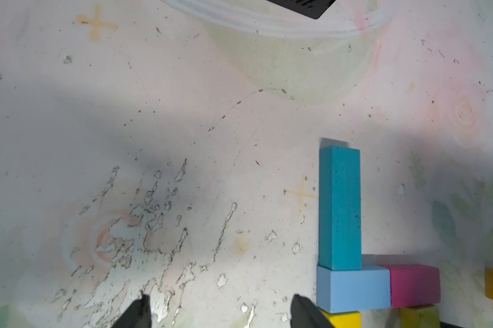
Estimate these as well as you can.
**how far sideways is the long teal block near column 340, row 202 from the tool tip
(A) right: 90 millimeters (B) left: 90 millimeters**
(A) right: 90 millimeters

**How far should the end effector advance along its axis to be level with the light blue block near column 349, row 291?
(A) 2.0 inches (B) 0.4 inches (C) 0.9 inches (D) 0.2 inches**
(A) 2.0 inches

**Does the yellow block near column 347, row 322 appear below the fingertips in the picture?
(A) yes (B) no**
(A) yes

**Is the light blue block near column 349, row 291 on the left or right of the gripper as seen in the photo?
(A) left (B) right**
(B) right

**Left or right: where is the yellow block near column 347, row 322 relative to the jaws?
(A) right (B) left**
(A) right

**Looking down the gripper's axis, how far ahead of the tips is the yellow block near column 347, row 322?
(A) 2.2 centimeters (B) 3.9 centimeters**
(B) 3.9 centimeters

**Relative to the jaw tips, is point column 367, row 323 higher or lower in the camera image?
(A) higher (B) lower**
(B) lower

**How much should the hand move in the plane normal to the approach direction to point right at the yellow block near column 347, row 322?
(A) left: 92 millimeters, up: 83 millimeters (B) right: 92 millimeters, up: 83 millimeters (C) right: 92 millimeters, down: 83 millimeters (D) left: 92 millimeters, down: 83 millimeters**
(C) right: 92 millimeters, down: 83 millimeters

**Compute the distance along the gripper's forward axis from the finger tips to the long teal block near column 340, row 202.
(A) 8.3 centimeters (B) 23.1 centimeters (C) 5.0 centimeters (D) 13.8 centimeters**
(A) 8.3 centimeters

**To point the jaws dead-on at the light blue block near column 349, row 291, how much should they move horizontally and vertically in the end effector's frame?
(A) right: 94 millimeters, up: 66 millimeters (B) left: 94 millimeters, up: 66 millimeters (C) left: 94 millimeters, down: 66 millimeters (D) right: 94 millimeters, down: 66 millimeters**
(D) right: 94 millimeters, down: 66 millimeters

